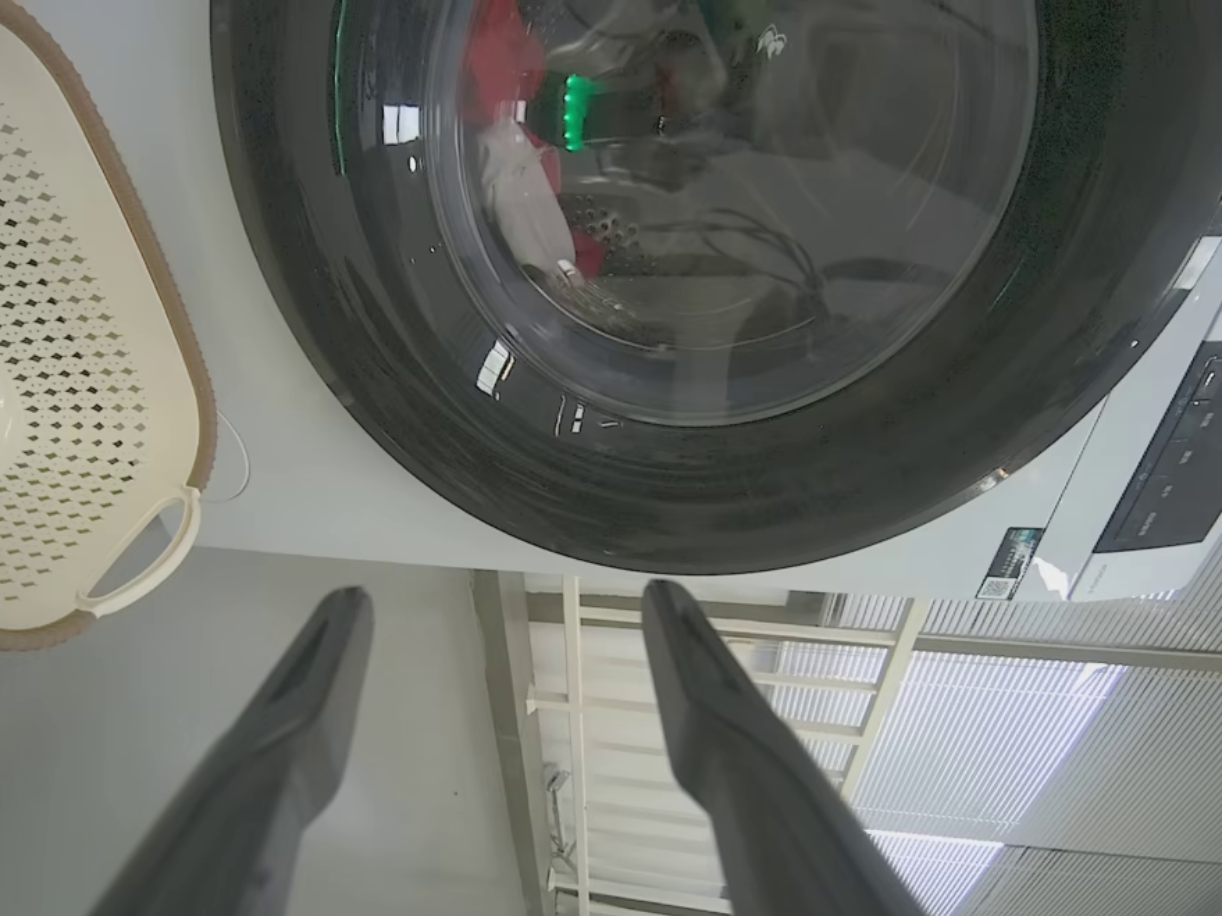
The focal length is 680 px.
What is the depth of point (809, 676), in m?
1.632
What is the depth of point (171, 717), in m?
0.639
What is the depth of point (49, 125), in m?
0.351
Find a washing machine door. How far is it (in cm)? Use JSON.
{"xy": [362, 348], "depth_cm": 38.9}
